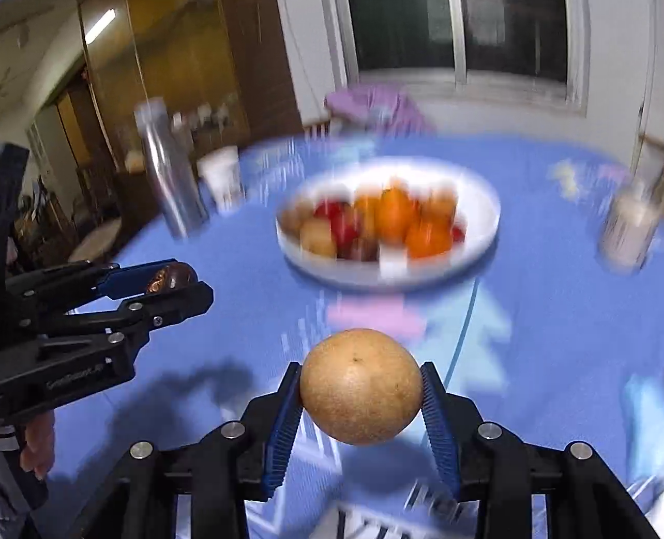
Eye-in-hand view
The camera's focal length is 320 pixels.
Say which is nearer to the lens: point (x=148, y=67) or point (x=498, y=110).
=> point (x=498, y=110)
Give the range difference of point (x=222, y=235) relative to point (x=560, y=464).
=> 38.9 cm
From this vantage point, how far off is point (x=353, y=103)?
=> 114.0 cm
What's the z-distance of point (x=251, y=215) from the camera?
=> 47.2 cm
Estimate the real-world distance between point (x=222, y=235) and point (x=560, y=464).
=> 45.7 cm
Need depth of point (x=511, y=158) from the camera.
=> 47.9 cm
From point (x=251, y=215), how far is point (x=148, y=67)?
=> 189.4 cm
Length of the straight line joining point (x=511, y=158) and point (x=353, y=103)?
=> 83.8 cm
